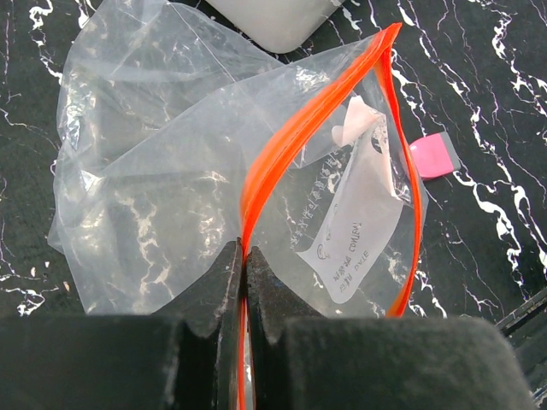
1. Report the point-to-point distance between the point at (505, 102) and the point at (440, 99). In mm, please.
89mm
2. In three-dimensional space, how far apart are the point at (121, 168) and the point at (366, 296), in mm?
253mm
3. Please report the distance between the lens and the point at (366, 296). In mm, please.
358mm
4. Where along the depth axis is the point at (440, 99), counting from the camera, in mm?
425mm
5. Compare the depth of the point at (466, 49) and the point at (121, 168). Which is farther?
the point at (466, 49)
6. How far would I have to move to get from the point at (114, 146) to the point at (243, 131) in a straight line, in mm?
115mm
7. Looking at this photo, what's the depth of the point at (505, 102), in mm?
450mm
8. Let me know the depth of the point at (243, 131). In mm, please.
345mm
